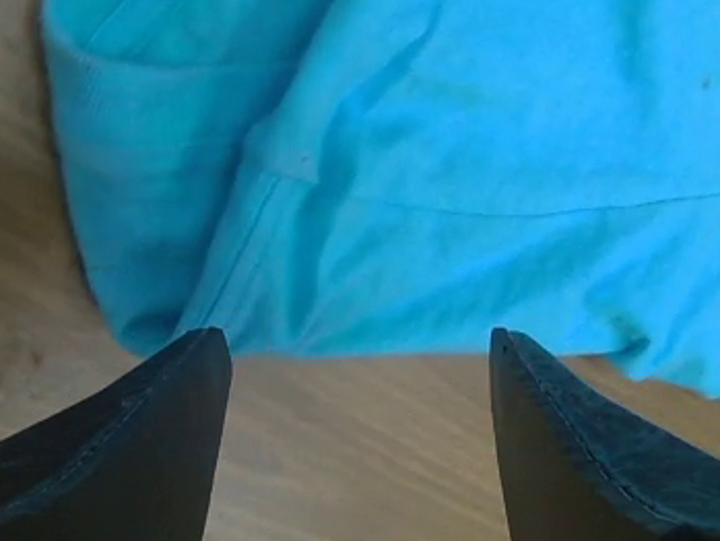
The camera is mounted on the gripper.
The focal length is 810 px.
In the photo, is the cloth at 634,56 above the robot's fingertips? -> Yes.
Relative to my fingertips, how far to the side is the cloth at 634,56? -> The horizontal offset in the image from the tool tip to the cloth at 634,56 is 0.078 metres right.
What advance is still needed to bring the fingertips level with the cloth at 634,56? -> Depth-wise, along the approach, the cloth at 634,56 lies in front of the fingers by 0.114 metres.
